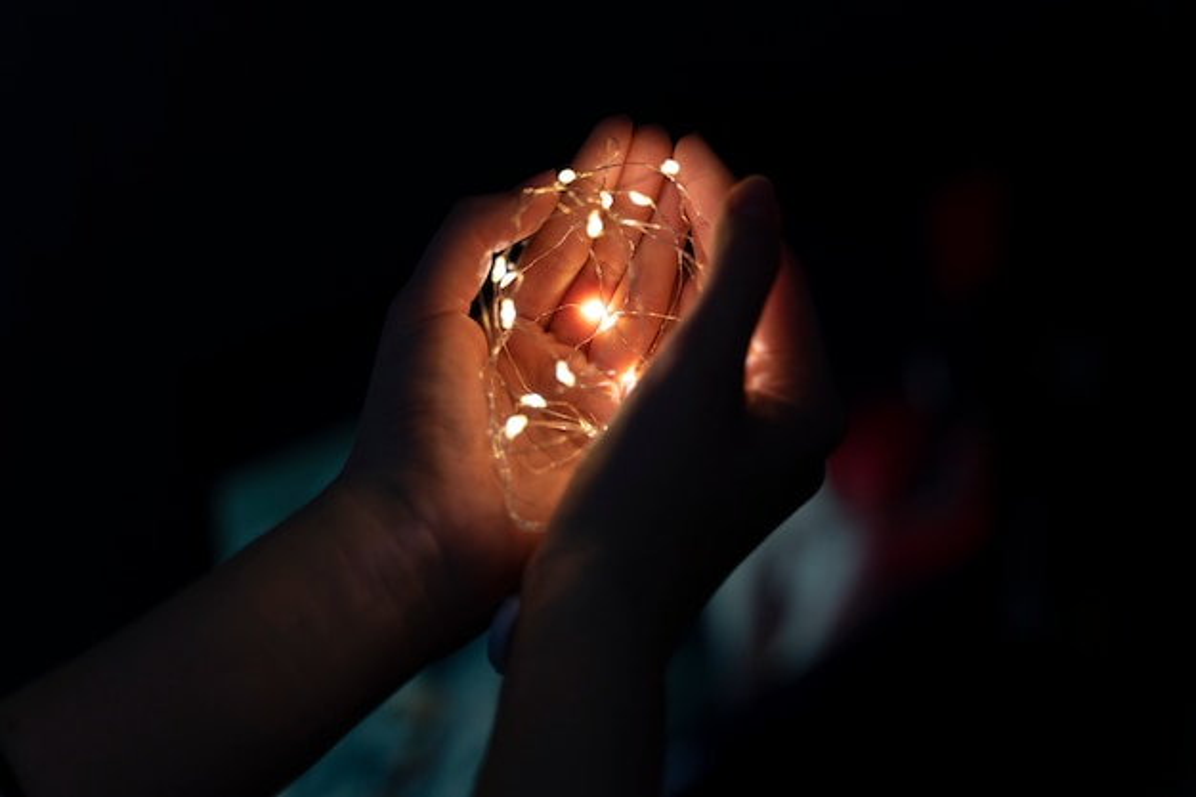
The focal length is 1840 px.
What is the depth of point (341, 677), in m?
0.610
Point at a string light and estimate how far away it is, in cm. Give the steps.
Location: (585, 316)
Edges: (512, 518), (642, 163)
Apparent size = sqrt((642 - 512)^2 + (518 - 163)^2) = 378 px
Real size ≈ 14.0 cm
Distance from the camera = focal length * real size / apparent size = 1840 * 14.0 / 378 = 68.1 cm
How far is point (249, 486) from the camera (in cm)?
74.8
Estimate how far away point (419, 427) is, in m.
0.634
